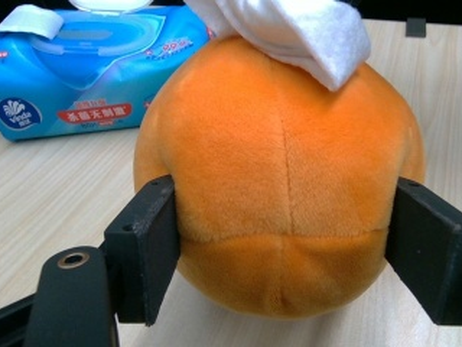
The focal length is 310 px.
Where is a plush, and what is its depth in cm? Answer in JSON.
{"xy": [285, 153], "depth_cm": 7.5}
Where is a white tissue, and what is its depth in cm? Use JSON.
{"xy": [309, 32], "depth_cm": 7.9}
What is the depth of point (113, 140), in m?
0.271
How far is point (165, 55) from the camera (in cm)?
24.7
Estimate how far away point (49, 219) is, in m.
0.219
